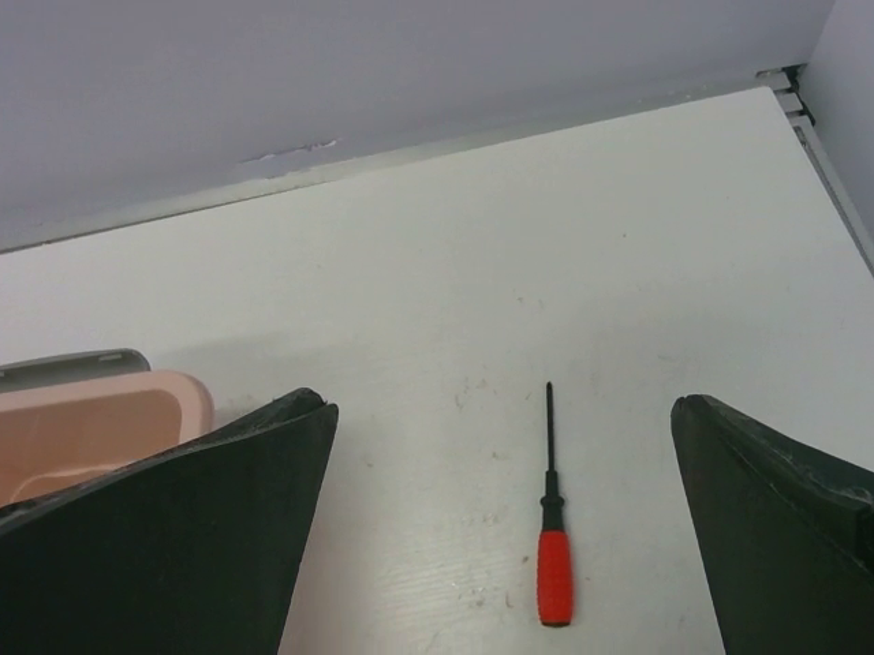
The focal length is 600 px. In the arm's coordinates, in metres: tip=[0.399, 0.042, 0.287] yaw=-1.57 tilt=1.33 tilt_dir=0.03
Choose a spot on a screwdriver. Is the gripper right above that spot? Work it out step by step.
Screwdriver: at (553, 562)
Spot straight below the gripper: (547, 533)
Error right in the picture: about 0.004 m
Error up in the picture: about -0.018 m
Picture right, in the arm's axes = (cos(yaw), sin(yaw)) = (cos(-1.57), sin(-1.57)) = (0.001, -1.000)
Picture up, in the arm's axes = (-sin(yaw), cos(yaw)) = (1.000, 0.001)
Move = error right * picture right + error up * picture up = 0.004 * (0.001, -1.000) + (-0.018) * (1.000, 0.001) = (-0.018, -0.004) m
New position = tip + move = (0.399, 0.042) + (-0.018, -0.004) = (0.381, 0.038) m
Distance to move = sqrt((-0.018)^2 + (-0.004)^2) = 0.018 m
Lined up (within 0.02 m)? 0.018 < 0.02, so yes
